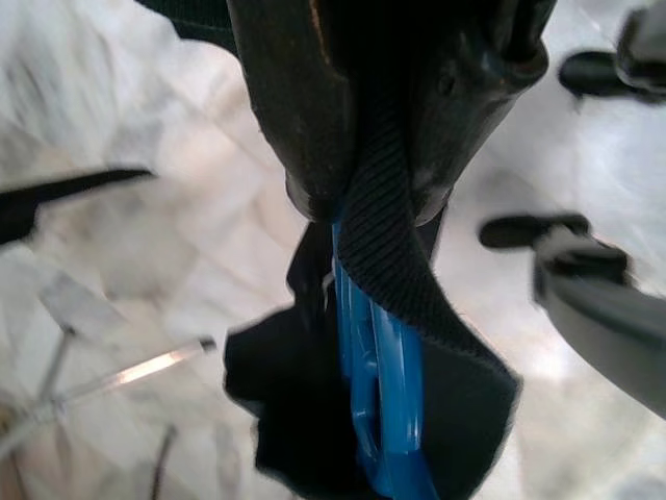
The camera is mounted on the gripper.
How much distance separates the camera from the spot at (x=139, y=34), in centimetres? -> 88.4cm
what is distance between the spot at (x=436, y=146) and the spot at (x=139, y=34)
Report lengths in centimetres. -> 103.7cm
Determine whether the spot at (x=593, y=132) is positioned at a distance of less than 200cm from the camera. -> Yes
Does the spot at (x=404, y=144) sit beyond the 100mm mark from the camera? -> No
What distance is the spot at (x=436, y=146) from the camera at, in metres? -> 0.064m
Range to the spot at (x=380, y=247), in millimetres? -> 64mm
